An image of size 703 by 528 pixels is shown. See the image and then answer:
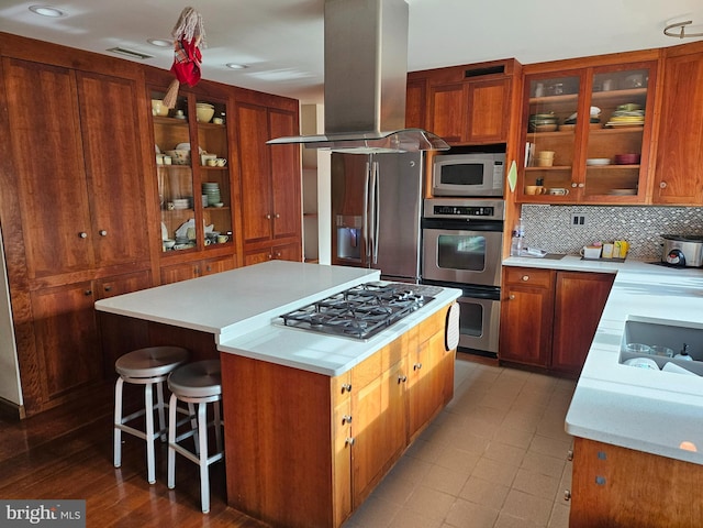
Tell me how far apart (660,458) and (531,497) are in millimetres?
1279

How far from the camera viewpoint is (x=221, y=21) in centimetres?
261

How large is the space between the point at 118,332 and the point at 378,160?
2435mm

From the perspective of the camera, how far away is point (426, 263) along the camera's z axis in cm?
406

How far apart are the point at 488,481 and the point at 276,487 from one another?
1.09 m

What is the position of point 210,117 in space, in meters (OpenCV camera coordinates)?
(-1.21, -1.26, 4.09)

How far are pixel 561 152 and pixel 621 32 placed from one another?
106cm

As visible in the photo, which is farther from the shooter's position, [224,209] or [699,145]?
[224,209]

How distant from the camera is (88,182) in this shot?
3205 millimetres

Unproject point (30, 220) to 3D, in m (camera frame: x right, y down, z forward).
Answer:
(-1.96, -0.26, 2.91)

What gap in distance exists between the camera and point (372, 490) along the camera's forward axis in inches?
88.9

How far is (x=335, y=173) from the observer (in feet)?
14.0

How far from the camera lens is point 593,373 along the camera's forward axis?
5.15 feet

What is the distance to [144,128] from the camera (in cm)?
354

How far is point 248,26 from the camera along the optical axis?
270 cm

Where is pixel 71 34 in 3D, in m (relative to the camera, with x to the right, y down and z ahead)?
(-1.65, -1.35, 2.82)

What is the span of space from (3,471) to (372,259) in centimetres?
286

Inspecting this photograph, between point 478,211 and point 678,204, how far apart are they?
1.36 meters

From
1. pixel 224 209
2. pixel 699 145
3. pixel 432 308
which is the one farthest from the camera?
pixel 224 209

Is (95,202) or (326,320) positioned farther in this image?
(95,202)

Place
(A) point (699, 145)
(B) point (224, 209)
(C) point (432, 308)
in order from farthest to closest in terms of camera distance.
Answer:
(B) point (224, 209) > (A) point (699, 145) > (C) point (432, 308)

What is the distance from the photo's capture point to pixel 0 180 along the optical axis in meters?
2.76

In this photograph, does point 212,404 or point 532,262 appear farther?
point 532,262
